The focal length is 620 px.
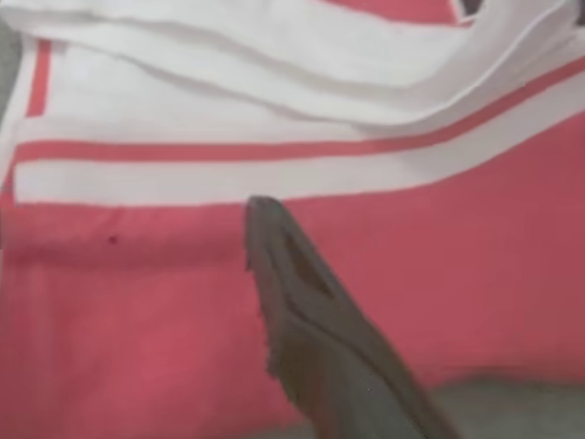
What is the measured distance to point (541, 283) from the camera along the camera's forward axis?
0.489ft

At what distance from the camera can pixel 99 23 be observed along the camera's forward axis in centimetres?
13.3

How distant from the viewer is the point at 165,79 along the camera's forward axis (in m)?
0.135

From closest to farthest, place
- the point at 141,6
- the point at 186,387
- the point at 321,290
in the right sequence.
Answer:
the point at 321,290 → the point at 186,387 → the point at 141,6

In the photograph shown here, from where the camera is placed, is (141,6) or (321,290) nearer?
(321,290)

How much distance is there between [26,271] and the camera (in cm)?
10.9

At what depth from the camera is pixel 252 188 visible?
5.16 inches

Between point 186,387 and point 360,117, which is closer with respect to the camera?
point 186,387

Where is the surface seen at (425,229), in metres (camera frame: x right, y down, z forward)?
(0.027, 0.002, 0.145)

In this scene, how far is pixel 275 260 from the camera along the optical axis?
94mm

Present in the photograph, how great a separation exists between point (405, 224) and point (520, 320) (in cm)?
2.9

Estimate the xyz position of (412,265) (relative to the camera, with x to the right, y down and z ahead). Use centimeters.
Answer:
(2.3, 0.9, 13.9)

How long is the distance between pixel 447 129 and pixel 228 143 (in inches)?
2.06

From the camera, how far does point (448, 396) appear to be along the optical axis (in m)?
0.144

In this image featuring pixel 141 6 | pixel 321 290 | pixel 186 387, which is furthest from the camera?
pixel 141 6

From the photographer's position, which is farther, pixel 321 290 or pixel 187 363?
pixel 187 363

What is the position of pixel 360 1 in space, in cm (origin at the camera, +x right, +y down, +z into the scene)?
(1.9, -6.1, 18.2)

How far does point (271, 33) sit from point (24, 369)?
92 millimetres

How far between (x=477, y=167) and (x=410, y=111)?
2.0 cm

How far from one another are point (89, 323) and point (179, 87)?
0.056 meters

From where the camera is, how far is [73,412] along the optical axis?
0.342 feet

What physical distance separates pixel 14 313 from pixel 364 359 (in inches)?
2.44

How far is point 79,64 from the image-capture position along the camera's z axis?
5.10 inches
